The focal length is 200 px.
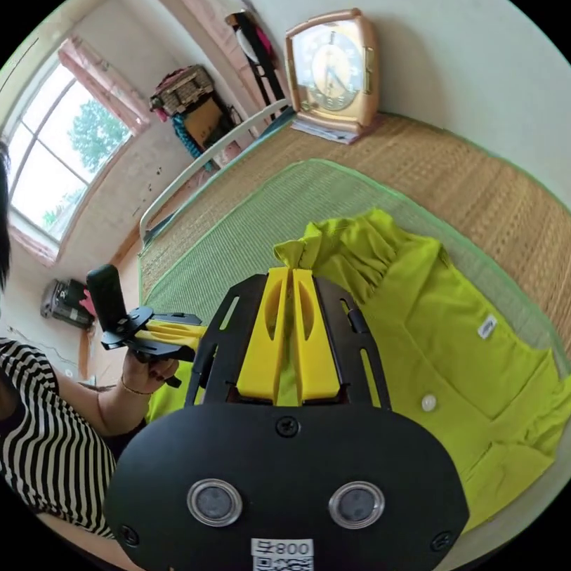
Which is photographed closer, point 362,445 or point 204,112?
point 362,445

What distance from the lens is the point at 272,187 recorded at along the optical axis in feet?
1.510

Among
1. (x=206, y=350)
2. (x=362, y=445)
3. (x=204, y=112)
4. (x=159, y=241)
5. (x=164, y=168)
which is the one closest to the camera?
(x=362, y=445)

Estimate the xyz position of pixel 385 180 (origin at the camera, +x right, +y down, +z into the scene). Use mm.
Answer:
(194, -201, 320)

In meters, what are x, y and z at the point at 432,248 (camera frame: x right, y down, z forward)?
(0.204, -0.049, 0.224)

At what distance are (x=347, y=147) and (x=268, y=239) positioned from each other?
1.024 feet

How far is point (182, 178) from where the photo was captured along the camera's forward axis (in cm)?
59.4

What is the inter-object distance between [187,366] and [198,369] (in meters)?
0.344

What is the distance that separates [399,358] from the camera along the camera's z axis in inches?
8.25

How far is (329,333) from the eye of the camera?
7.9 cm

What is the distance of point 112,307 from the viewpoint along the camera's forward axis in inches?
7.73

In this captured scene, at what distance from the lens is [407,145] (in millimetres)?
324

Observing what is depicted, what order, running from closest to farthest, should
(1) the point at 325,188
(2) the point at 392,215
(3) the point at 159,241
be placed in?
(2) the point at 392,215 < (1) the point at 325,188 < (3) the point at 159,241

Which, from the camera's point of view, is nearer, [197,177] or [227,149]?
[227,149]

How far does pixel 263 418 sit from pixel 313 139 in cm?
64.2

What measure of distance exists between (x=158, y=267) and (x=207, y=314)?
12.72 inches

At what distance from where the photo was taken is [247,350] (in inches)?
2.85

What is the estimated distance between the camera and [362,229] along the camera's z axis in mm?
258

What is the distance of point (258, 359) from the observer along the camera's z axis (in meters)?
0.070

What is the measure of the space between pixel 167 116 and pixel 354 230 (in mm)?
2053

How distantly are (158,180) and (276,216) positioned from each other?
2.520 meters

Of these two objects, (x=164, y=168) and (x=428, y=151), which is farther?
(x=164, y=168)

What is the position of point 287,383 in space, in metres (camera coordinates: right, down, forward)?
(0.003, 0.135, 0.255)
